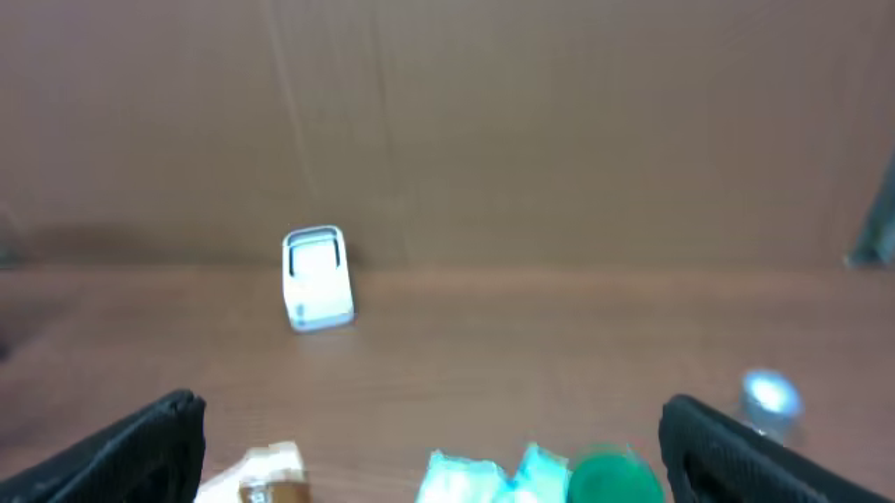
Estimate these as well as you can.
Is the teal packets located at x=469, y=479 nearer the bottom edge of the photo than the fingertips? Yes.
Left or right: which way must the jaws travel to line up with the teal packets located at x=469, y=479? Pretty sure it's right.
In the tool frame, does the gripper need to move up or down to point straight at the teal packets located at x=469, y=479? You'd move down.
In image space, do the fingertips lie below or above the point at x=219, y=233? The fingertips appear below the point at x=219, y=233 in the image.
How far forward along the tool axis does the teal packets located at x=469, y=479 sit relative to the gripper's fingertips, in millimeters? 202 mm more.
